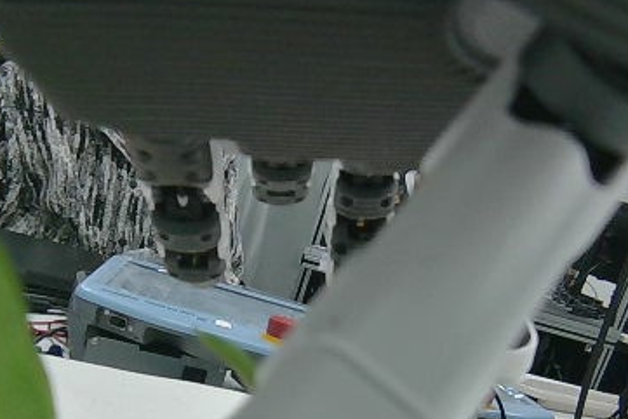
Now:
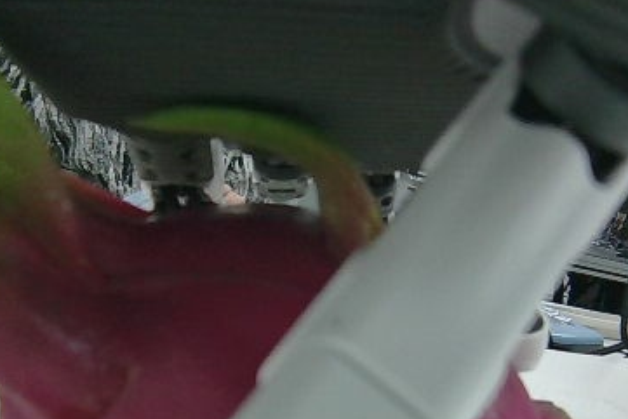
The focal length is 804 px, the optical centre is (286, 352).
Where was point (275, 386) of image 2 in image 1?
moved
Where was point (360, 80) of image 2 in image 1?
on the gripper
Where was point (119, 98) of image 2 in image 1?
on the gripper
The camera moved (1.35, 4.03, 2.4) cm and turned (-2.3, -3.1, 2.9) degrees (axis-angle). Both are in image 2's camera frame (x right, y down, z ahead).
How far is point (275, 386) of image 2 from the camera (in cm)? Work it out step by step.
Same point in image 1: it moved, so can't triangulate
Depth ≈ 6.8 cm
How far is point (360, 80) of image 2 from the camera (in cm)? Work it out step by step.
Same point in image 1: it moves with the camera, so can't triangulate
Depth ≈ 8.5 cm
